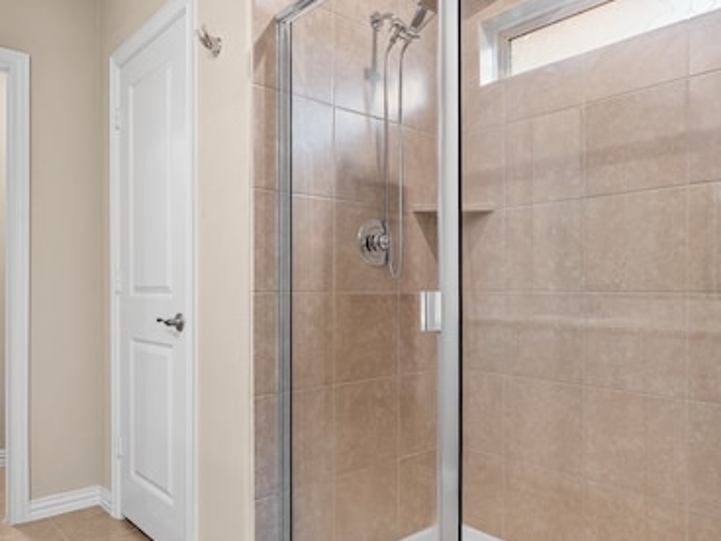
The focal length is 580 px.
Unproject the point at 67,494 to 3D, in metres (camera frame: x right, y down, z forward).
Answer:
(-1.40, 1.07, 2.72)

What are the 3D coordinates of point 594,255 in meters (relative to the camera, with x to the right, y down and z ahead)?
(0.71, -0.04, 1.76)

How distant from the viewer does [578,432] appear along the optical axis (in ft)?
6.14

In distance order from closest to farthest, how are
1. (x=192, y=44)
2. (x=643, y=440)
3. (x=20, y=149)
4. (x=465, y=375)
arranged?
(x=465, y=375), (x=643, y=440), (x=192, y=44), (x=20, y=149)

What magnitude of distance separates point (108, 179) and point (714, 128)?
2.51 meters

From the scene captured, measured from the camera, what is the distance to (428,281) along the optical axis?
146 centimetres

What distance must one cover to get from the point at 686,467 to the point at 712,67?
3.75ft

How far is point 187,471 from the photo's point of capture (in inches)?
81.2

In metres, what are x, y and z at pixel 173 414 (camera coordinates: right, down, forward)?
(-0.73, 0.56, 2.23)

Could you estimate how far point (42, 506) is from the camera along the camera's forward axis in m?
2.63

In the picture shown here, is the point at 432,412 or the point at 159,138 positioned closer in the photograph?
the point at 432,412

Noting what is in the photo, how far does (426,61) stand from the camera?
151cm

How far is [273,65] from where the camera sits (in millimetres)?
1909

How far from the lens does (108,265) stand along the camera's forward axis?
2.82 m

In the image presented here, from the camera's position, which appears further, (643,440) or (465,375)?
(643,440)

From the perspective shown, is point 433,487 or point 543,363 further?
point 543,363

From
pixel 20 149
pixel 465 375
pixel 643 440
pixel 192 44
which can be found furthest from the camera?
pixel 20 149

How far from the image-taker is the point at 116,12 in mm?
2775

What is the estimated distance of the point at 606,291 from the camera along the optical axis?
1.76 m

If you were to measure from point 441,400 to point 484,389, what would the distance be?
180mm

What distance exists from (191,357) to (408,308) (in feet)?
3.05

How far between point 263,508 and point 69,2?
255cm

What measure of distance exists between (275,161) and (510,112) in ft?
2.46
